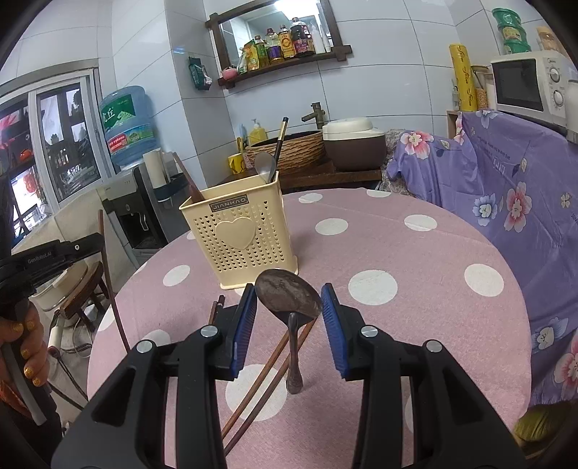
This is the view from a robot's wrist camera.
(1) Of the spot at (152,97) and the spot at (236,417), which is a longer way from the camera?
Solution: The spot at (152,97)
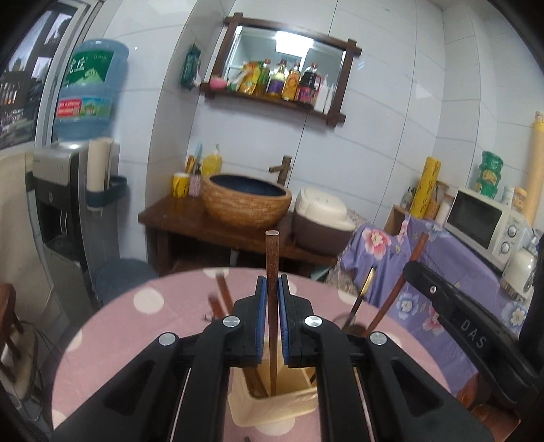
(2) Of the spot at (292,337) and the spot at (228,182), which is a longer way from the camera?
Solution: The spot at (228,182)
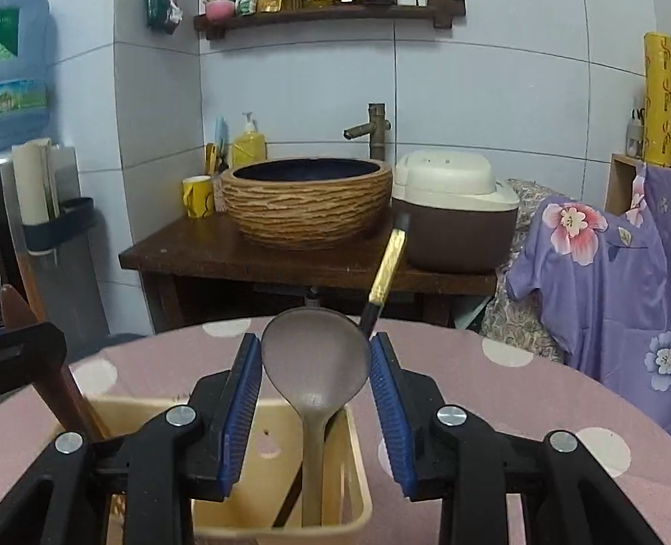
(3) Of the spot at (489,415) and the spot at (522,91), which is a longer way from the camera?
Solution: The spot at (522,91)
